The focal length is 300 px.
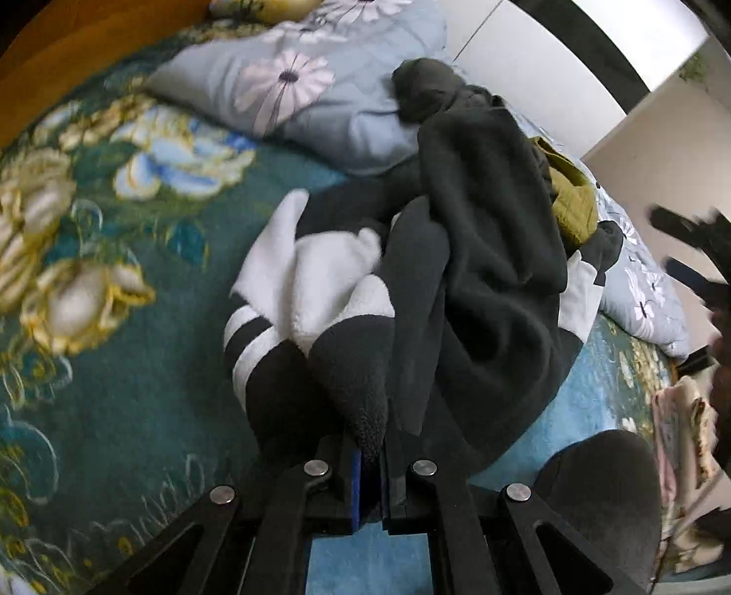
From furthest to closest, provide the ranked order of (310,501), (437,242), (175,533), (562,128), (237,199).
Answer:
1. (562,128)
2. (237,199)
3. (437,242)
4. (310,501)
5. (175,533)

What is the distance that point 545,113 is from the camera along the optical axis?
1294 mm

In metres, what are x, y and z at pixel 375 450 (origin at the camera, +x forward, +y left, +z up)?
(0.088, -0.003, -0.048)

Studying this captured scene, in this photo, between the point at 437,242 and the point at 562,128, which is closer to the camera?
the point at 437,242

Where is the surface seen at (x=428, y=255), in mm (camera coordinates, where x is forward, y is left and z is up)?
(200, -42, 28)

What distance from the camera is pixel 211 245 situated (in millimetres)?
236

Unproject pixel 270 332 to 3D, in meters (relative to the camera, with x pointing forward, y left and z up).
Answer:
(0.141, 0.046, -0.016)

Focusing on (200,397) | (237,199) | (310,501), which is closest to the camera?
(310,501)

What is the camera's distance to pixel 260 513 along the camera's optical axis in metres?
0.057

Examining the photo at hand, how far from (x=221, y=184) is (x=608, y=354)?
2.071 feet

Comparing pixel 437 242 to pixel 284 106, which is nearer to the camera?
pixel 437 242

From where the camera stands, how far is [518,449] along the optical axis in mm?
245

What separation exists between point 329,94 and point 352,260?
0.872 feet

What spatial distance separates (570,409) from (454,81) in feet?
1.560

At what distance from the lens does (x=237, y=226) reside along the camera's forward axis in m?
0.253

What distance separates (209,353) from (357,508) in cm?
17.1

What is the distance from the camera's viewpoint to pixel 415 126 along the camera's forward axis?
0.370 metres

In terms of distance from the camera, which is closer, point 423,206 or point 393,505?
point 393,505

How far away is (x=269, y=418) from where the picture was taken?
119 mm

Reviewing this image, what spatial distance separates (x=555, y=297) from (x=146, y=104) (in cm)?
56.5

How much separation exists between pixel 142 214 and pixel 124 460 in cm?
21.3

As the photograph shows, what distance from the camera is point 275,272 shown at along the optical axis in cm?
16.8

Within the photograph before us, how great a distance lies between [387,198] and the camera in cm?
26.6
